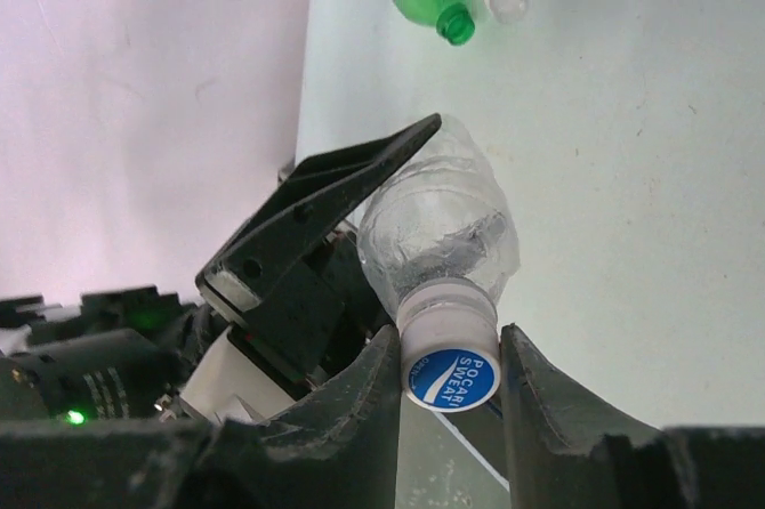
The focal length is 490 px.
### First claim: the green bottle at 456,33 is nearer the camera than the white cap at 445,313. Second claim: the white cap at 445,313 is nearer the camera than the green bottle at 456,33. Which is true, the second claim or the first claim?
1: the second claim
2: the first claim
1

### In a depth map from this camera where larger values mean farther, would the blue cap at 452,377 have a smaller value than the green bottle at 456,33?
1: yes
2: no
1

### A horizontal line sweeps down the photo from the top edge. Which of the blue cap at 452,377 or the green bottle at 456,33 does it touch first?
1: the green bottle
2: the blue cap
1

